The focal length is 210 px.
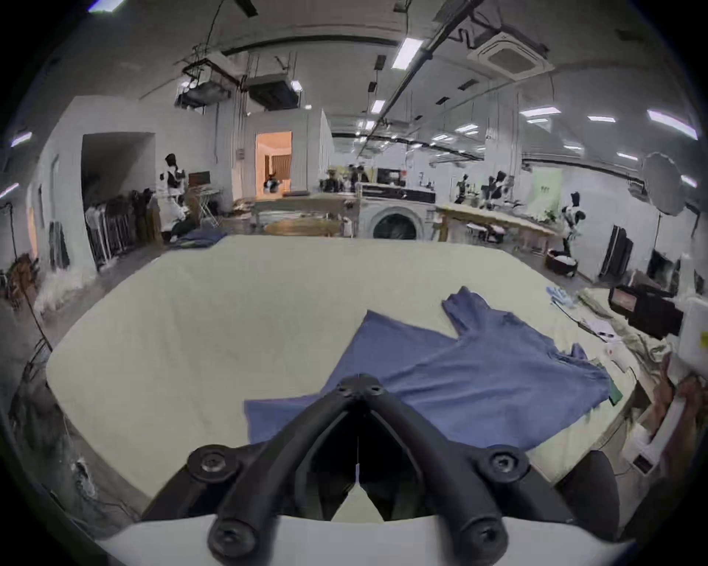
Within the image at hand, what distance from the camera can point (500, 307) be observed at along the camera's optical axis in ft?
1.796

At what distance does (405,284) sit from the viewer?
2.116 feet

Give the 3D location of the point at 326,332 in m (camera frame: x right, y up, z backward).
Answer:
(-0.056, -0.100, -0.422)

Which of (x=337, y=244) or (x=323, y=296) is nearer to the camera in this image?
(x=323, y=296)

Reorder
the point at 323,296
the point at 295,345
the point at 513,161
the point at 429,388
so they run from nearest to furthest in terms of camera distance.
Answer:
the point at 429,388, the point at 295,345, the point at 323,296, the point at 513,161

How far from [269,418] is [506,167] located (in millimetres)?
7578

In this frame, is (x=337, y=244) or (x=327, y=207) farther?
(x=327, y=207)

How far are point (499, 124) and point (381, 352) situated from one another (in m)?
7.653

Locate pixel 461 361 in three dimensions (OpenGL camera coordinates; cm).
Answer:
(20.6, -15.1, -35.4)

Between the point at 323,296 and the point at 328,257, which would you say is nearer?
the point at 323,296

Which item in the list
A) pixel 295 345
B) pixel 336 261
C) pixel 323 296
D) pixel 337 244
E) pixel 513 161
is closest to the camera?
pixel 295 345

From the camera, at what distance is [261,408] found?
0.253 m

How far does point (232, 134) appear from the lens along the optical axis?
4114mm

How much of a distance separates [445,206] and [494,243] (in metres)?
3.215

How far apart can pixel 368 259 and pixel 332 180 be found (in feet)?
7.365

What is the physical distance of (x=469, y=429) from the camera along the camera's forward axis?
23.2cm

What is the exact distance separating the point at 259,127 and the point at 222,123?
1.163 meters

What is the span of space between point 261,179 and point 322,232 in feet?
17.766

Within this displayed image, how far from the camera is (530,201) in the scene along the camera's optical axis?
3700 mm

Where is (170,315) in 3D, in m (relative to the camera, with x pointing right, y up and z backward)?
(-0.463, -0.081, -0.392)

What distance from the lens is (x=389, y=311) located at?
0.505m

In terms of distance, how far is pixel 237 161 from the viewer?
15.505ft

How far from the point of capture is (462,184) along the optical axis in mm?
5628
